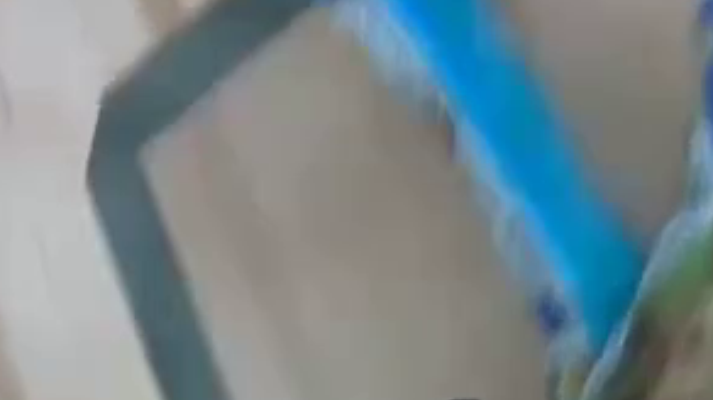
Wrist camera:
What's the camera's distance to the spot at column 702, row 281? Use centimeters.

13.1cm or so.

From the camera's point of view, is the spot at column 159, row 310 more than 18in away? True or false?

false

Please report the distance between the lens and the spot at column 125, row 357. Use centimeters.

Close to 26.7cm.

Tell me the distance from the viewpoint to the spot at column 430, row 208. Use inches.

Maybe 8.2in.

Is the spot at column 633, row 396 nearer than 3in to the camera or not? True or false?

false

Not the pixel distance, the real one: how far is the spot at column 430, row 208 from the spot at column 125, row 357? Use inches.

About 4.7in, straight-line.

